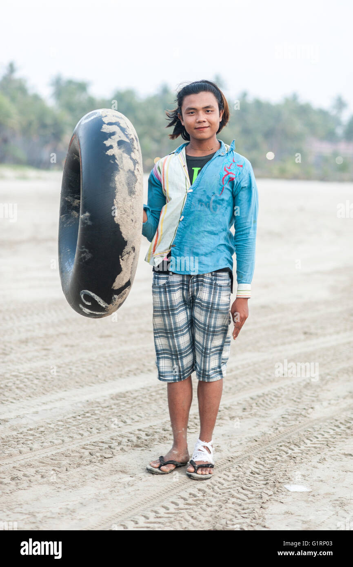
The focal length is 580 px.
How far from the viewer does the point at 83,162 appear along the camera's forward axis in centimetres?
282

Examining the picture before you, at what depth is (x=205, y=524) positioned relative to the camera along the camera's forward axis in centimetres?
250

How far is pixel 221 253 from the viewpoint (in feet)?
9.62

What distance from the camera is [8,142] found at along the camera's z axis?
4794 centimetres

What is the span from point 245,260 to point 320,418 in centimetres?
144

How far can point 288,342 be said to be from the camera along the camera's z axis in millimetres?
5570

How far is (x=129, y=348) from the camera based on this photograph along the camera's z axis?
205 inches

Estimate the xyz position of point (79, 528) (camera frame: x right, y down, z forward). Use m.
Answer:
(-0.41, 1.04, 2.45)

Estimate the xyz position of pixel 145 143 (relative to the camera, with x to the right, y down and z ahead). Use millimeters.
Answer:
(-2793, -12624, 52219)

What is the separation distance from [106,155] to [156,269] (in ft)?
2.06

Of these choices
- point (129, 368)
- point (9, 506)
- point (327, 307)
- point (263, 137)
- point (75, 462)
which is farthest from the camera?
point (263, 137)

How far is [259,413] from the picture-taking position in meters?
3.88

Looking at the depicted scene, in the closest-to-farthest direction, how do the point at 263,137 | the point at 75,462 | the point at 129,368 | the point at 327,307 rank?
the point at 75,462 → the point at 129,368 → the point at 327,307 → the point at 263,137

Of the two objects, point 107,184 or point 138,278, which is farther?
point 138,278

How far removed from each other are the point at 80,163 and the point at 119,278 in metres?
0.67

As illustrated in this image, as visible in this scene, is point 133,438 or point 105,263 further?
point 133,438

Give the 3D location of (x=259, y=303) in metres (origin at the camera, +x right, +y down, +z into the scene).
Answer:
(1.03, 0.25, 7.22)

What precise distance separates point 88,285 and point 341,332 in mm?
3884

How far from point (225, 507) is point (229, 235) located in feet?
4.32

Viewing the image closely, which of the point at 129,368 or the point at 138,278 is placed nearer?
the point at 129,368

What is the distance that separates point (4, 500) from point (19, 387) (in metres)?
1.59

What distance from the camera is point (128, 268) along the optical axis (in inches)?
111

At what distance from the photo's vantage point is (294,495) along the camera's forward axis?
2791 mm
